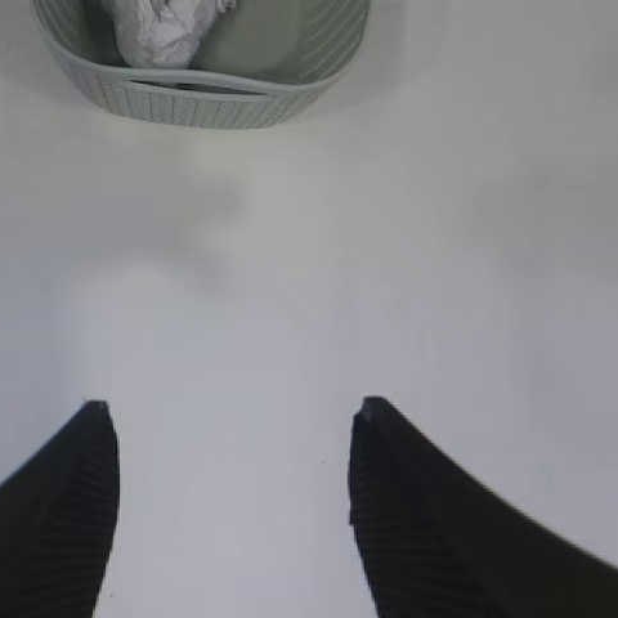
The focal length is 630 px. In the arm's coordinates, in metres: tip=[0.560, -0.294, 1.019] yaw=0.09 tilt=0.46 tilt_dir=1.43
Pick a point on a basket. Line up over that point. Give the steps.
Basket: at (211, 97)
Spot straight below the gripper: (178, 338)
Offset right in the picture: about 0.013 m
Offset up in the picture: about 0.114 m
Picture right, in the arm's axes = (cos(yaw), sin(yaw)) = (cos(0.09), sin(0.09)) = (0.996, 0.090)
Picture up, in the arm's axes = (-sin(yaw), cos(yaw)) = (-0.090, 0.996)
Move = offset right * picture right + offset up * picture up = 0.013 * (0.996, 0.090) + 0.114 * (-0.090, 0.996) = (0.003, 0.115) m
New position = tip + move = (0.560, -0.294) + (0.003, 0.115) = (0.563, -0.179) m
Distance to move = sqrt(0.003^2 + 0.115^2) = 0.115 m
Lined up before moving (within 0.02 m)? 0.115 >= 0.02, so no
